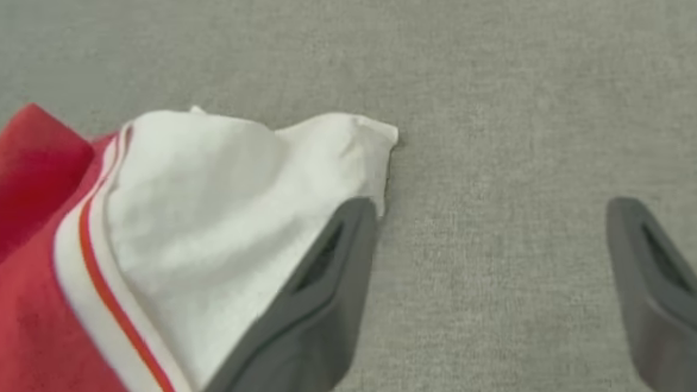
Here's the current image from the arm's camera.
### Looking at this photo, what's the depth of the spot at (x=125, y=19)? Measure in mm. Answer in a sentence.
The spot at (x=125, y=19) sits 368 millimetres from the camera.

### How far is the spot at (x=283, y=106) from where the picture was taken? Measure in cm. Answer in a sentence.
The spot at (x=283, y=106) is at a depth of 28.4 centimetres.

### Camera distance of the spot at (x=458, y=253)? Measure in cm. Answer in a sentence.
In camera coordinates, the spot at (x=458, y=253) has a depth of 21.4 centimetres.

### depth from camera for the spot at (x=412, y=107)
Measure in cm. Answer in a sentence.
Measured from the camera, the spot at (x=412, y=107) is 25.8 centimetres away.

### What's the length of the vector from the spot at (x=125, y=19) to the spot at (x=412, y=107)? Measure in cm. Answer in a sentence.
From the spot at (x=125, y=19) to the spot at (x=412, y=107) it is 19.9 centimetres.

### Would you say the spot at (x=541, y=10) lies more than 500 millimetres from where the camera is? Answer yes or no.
No.

